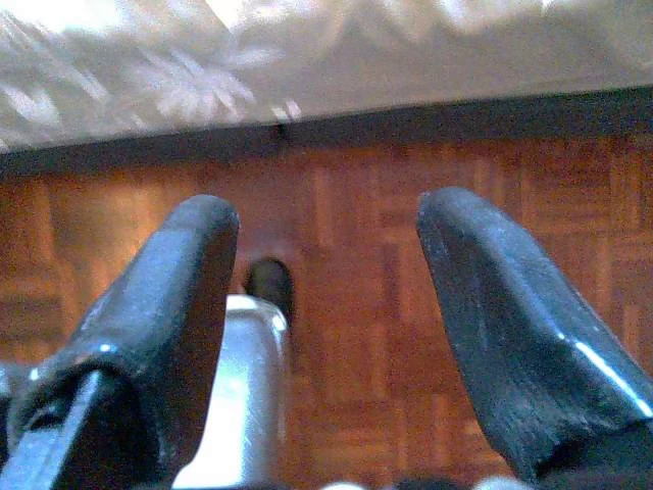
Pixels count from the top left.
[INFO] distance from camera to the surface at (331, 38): 277 mm
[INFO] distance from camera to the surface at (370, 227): 676 mm
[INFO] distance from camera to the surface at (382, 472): 752 mm
